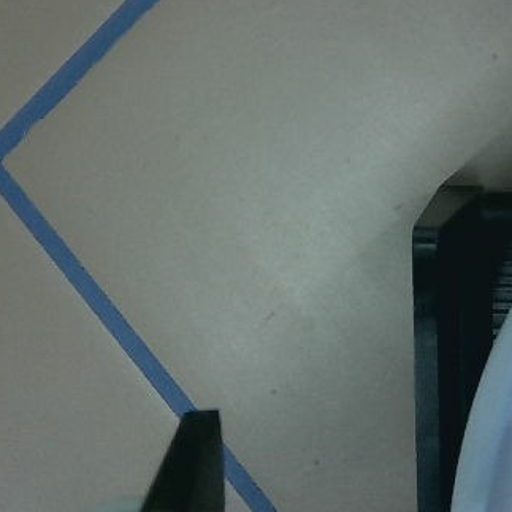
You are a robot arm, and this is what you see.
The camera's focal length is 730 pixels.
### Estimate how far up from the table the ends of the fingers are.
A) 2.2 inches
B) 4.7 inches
B)

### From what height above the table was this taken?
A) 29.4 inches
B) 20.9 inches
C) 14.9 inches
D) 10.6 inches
D)

